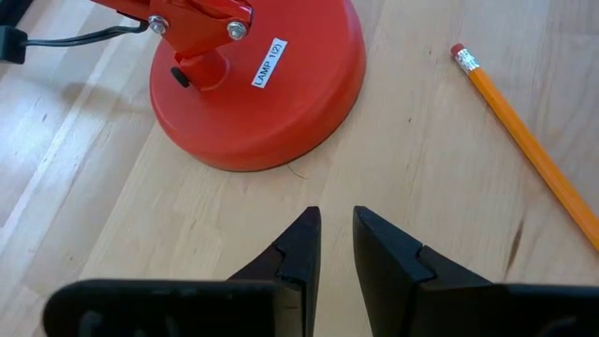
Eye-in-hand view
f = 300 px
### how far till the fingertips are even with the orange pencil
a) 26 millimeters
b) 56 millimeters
a) 26 millimeters

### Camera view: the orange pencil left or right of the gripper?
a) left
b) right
b) right

